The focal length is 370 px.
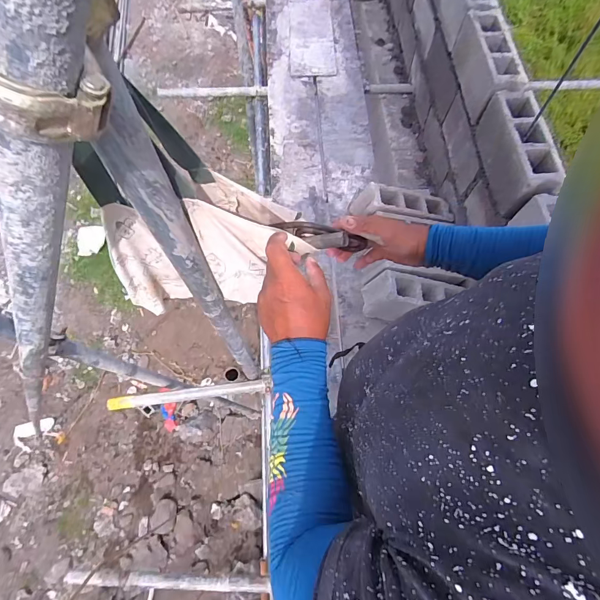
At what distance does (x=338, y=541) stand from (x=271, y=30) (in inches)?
103.48

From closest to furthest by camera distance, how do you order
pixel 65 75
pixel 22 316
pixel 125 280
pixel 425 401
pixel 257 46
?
pixel 65 75 → pixel 425 401 → pixel 22 316 → pixel 125 280 → pixel 257 46

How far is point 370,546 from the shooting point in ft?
0.696

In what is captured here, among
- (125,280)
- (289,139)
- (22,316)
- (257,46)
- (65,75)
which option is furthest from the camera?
(257,46)

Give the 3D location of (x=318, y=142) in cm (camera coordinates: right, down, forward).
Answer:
(9.1, -79.7, 187.3)

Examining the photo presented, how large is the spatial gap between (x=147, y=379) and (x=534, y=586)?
1422 millimetres

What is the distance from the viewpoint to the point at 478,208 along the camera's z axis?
1.422 m

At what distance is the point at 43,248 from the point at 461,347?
36.6 centimetres

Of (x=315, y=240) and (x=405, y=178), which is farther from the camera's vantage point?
(x=405, y=178)

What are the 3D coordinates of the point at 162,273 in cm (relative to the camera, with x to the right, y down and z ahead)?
(-22.9, -4.4, 61.8)

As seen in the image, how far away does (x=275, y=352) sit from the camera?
0.444 meters

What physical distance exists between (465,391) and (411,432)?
0.139ft

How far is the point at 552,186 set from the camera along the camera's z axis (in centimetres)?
113.2

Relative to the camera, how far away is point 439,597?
0.516 feet

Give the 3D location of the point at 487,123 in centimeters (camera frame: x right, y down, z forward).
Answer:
(69.1, -65.0, 136.3)

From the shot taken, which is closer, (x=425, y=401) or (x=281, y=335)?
(x=425, y=401)

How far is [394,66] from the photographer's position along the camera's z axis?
2268 millimetres

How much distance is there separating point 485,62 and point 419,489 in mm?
1721

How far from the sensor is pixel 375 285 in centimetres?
141.9

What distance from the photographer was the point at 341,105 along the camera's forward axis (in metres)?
2.031

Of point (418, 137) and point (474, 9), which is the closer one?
point (474, 9)

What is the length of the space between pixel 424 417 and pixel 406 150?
2.029m

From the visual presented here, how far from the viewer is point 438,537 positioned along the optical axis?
0.590 feet
